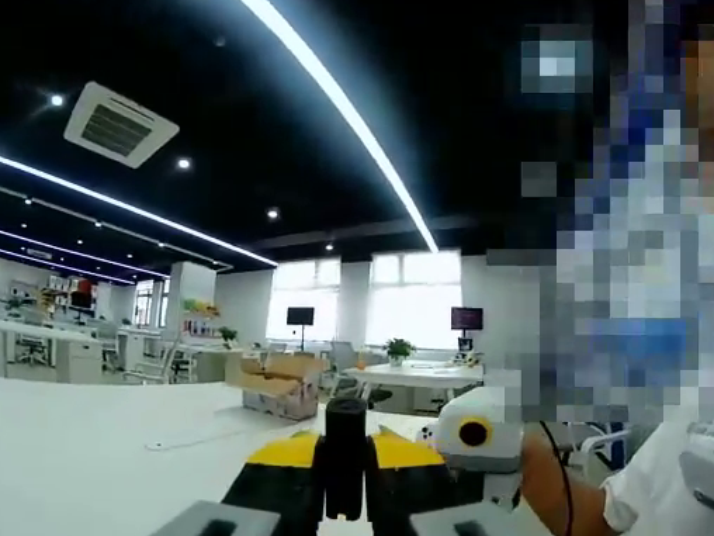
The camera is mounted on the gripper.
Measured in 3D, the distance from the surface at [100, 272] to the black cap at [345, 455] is 7.81 metres.
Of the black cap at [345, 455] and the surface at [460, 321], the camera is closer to the black cap at [345, 455].
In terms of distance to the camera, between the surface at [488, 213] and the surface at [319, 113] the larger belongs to the surface at [488, 213].
